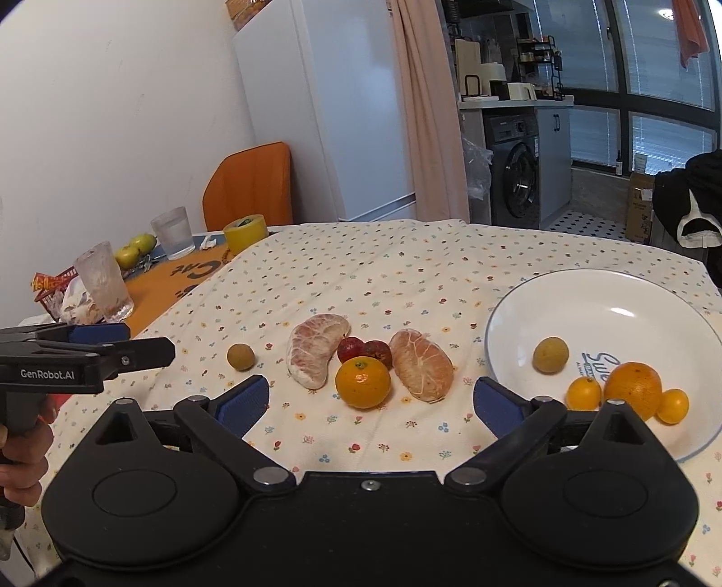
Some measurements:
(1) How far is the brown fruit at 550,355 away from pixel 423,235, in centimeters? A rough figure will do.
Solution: 29
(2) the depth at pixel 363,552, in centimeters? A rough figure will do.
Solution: 4
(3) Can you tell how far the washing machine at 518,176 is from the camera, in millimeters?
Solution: 1634
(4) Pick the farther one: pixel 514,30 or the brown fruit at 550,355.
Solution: pixel 514,30
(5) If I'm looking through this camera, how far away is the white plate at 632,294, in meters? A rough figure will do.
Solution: 0.24
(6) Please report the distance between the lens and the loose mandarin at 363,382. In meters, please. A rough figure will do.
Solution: 0.23
